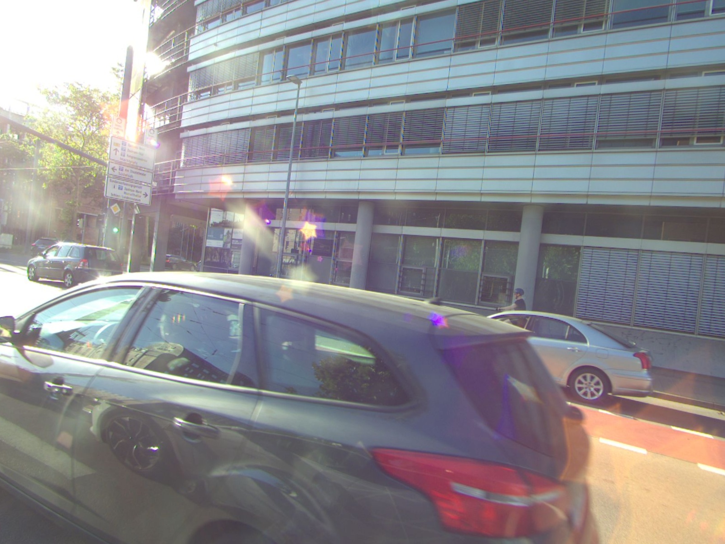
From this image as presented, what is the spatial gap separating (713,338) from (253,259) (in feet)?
54.3

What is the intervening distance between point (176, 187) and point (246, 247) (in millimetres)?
5963

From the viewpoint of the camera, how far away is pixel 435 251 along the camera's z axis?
16425 millimetres

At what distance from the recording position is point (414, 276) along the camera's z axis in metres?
16.8

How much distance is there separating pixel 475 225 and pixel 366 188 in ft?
13.3

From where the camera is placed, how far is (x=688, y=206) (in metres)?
11.8

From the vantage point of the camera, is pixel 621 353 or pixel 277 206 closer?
pixel 621 353

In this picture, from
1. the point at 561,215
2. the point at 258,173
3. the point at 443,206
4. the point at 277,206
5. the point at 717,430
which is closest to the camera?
the point at 717,430

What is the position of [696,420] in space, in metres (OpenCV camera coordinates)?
(5.85, 2.51, 7.92)

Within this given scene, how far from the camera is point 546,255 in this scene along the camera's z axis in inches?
576

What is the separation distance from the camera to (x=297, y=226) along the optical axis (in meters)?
19.2

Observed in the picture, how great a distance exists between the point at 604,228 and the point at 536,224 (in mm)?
1998

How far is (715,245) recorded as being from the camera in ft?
40.4

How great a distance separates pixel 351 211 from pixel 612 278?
954 centimetres

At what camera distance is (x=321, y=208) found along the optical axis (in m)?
18.9

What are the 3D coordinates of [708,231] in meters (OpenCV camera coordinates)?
(9.54, -1.08, 12.59)

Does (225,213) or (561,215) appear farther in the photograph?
(225,213)

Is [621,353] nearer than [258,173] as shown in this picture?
Yes

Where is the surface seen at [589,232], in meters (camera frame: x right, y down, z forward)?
(6.95, -1.15, 13.91)

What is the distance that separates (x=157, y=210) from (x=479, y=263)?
20220 mm

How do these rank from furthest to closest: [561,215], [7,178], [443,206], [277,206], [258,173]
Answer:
[7,178]
[277,206]
[258,173]
[443,206]
[561,215]

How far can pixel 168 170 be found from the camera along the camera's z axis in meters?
26.6

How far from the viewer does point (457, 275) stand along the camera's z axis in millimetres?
15738
